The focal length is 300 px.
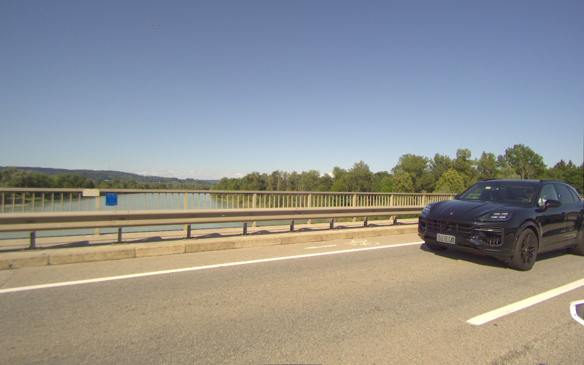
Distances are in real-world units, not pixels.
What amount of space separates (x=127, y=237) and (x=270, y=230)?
327cm

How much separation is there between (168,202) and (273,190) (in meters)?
2.92

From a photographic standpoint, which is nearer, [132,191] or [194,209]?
[194,209]

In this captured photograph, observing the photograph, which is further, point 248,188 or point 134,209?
point 248,188

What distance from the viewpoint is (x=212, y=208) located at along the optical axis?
6.54m

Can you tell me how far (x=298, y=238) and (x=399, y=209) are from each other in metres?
4.08

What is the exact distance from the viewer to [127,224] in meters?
5.81

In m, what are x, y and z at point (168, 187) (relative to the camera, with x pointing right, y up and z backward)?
(-3.16, -0.06, -7.54)

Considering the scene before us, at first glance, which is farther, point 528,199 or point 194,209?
point 528,199

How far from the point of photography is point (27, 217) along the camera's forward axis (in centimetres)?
501

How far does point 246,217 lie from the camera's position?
22.8 ft

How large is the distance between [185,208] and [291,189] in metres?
3.71

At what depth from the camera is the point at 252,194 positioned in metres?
8.59

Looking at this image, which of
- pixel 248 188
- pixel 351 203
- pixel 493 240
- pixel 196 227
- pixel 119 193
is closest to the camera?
pixel 493 240

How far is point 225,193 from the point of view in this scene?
8271mm

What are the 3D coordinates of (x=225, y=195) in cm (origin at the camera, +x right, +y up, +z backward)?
(-186, -29, -811)

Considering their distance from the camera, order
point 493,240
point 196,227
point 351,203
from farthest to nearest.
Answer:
point 351,203 → point 196,227 → point 493,240

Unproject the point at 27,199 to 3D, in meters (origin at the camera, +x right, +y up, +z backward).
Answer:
(-5.41, -0.28, -6.07)

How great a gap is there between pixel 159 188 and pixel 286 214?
3154 millimetres

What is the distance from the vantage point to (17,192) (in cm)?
595

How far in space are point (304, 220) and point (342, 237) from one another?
185 cm

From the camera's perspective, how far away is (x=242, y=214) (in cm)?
697

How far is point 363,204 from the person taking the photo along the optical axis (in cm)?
1076
